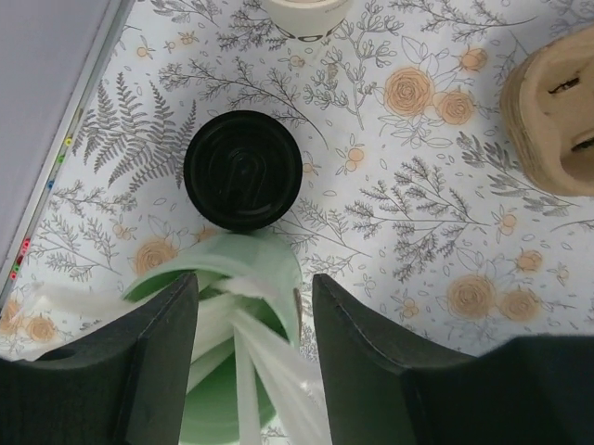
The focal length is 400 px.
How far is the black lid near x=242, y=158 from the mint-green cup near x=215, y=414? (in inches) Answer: approx 7.0 inches
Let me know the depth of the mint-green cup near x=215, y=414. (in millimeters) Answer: It's 230 millimeters away.
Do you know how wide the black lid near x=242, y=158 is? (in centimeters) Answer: Maybe 8.9 centimeters.
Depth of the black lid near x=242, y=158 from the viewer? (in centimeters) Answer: Close to 30.3 centimeters.
